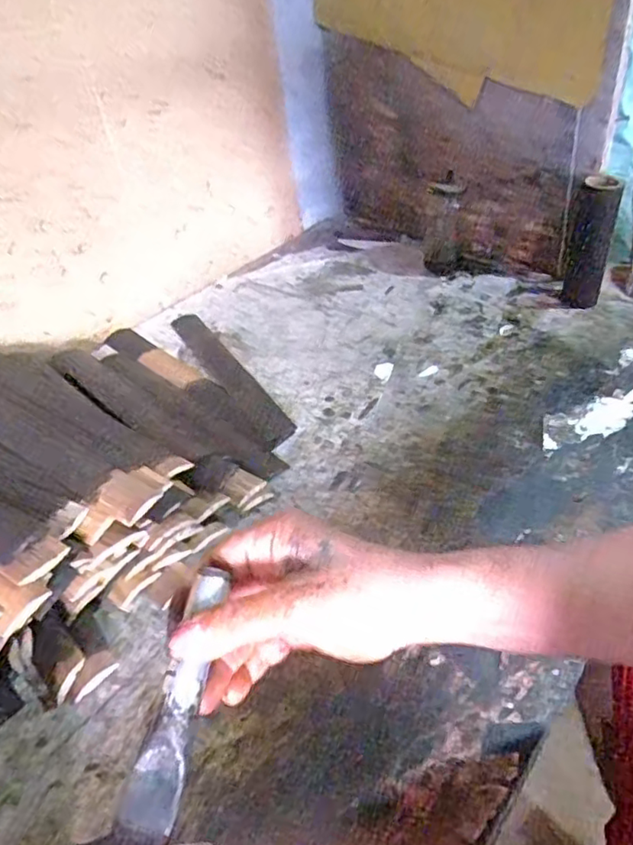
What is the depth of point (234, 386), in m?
0.81
